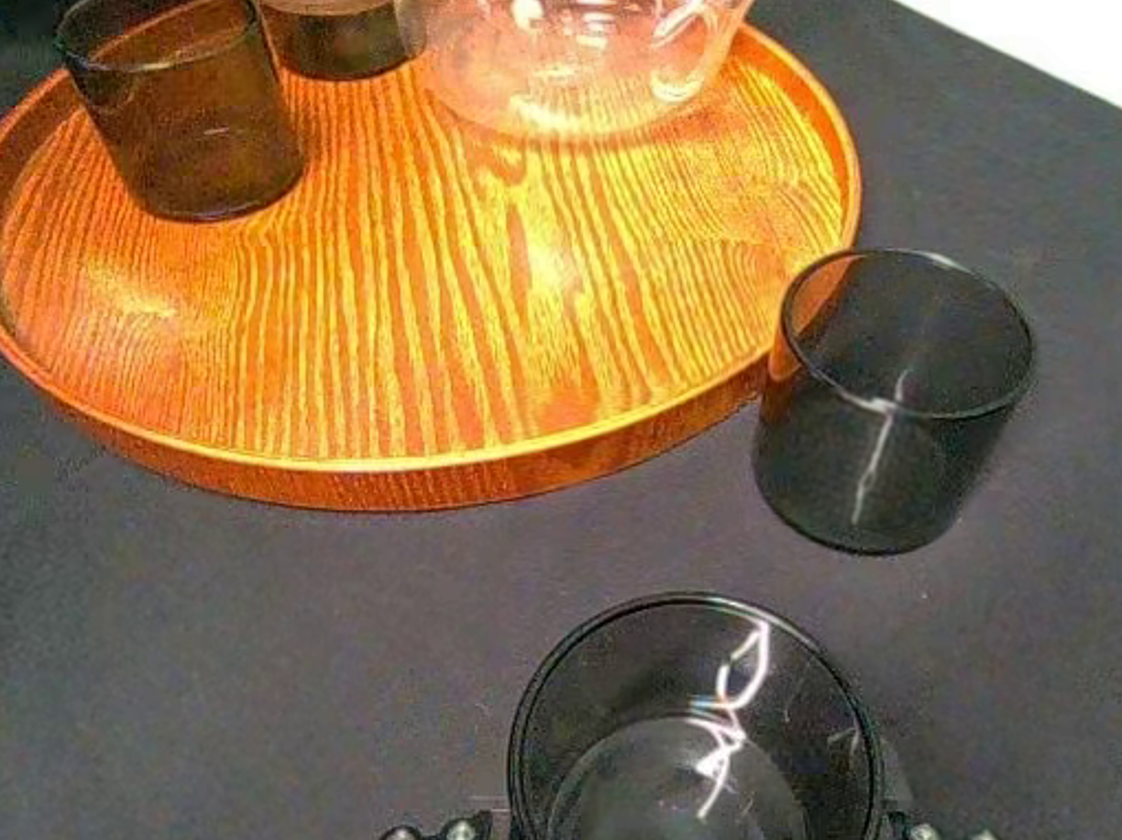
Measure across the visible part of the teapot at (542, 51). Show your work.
Physical span ≈ 12.9 cm
Endpoints: (410, 51), (727, 51)
Apparent span = 727 − 410 = 317 px
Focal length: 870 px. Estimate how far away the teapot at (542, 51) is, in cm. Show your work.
Depth = focal length × physical span / apparent span = 870 × 12.9 / 317 = 35.4 cm
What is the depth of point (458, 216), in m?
0.331
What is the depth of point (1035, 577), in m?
0.244
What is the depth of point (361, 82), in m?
0.389
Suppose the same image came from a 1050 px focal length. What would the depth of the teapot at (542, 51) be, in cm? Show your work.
Depth = focal length × physical span / apparent span = 1050 × 12.9 / 317 = 42.7 cm
